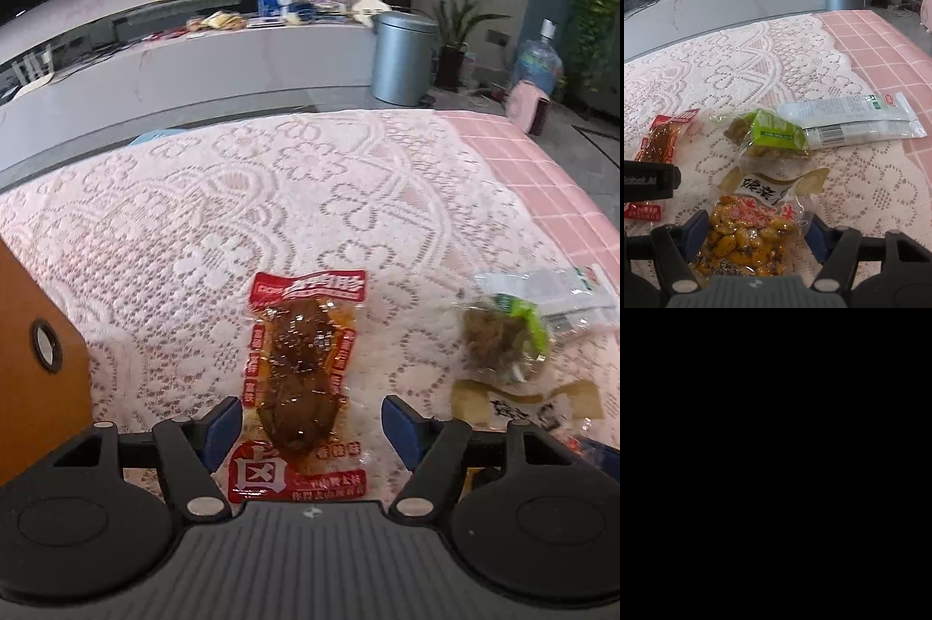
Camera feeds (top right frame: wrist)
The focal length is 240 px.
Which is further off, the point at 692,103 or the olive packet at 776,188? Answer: the point at 692,103
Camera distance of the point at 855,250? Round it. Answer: 8 cm
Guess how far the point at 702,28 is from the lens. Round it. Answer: 136 cm
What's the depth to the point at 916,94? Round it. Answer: 23 cm
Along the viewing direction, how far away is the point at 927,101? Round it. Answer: 22 cm
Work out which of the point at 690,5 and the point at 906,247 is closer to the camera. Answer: the point at 906,247
